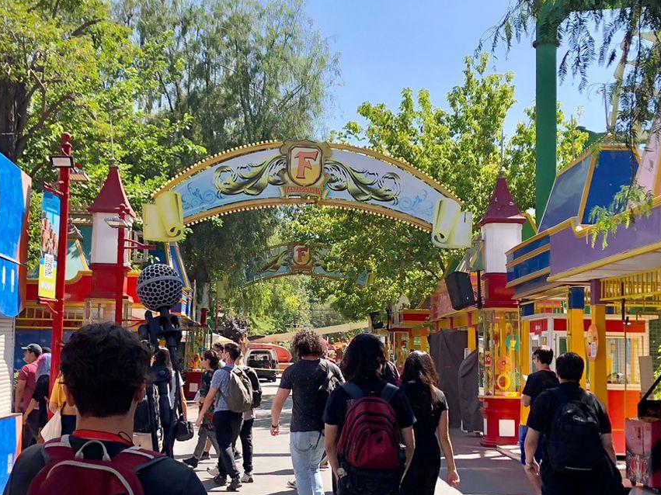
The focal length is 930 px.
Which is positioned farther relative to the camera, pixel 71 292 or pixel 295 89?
pixel 295 89

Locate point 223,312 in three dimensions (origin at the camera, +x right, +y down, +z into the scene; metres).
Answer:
(-5.47, 3.31, 47.19)

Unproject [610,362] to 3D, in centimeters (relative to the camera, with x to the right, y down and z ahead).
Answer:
(527, 218, 1761)

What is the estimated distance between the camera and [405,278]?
28696 millimetres

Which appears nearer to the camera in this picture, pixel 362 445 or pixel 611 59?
pixel 362 445

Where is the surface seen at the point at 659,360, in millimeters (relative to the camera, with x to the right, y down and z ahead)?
(7539, 2596, 21428)

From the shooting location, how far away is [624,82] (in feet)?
24.8

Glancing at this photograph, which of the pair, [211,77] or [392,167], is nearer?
[392,167]

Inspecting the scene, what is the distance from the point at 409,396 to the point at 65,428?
95.1 inches

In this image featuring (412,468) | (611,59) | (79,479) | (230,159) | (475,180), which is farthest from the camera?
(475,180)

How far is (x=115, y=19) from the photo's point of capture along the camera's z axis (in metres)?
30.3

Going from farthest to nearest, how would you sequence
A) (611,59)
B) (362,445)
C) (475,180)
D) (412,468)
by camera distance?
(475,180) > (611,59) > (412,468) > (362,445)

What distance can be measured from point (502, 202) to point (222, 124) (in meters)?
14.1

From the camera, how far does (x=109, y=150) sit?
929 inches

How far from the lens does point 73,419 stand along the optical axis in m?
6.26

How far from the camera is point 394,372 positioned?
26.2 ft

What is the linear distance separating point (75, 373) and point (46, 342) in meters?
24.7

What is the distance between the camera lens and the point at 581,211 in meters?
11.9

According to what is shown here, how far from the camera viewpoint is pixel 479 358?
19.7m

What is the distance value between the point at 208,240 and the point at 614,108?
79.1 ft

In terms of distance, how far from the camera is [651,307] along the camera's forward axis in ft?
52.2

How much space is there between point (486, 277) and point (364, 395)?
1259 cm

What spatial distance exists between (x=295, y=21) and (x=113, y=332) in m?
30.8
